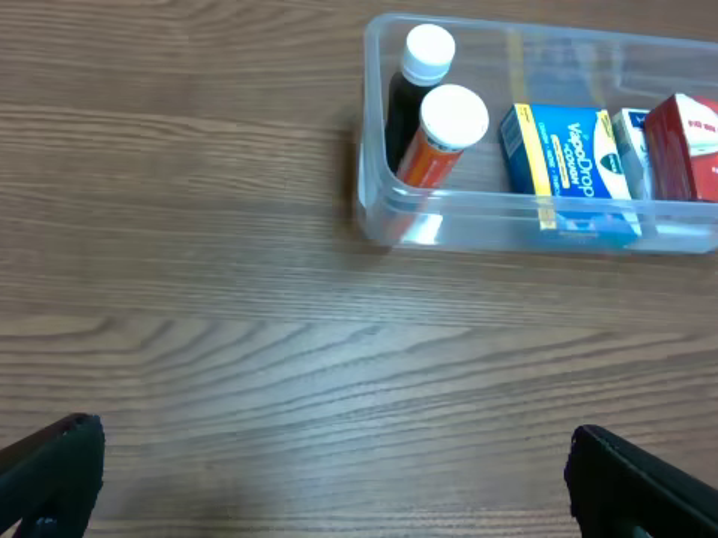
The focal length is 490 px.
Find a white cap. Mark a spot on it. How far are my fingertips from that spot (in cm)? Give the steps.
Where the fingertips would meet: pixel (329, 442), depth ≈ 9.5 cm
White cap: pixel (430, 42), depth ≈ 28.1 cm
Forward = object depth - fingertip depth = 28.1 - 9.5 = 18.6 cm
Right of the fingertips ≈ 5.7 cm
Down from the fingertips ≈ -16.6 cm
Distance = √(forward² + right² + down²) = √(18.6² + 5.7² + (-16.6)²) = 25.6 cm
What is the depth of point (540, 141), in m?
0.370
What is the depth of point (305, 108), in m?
0.394
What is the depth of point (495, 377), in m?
0.344
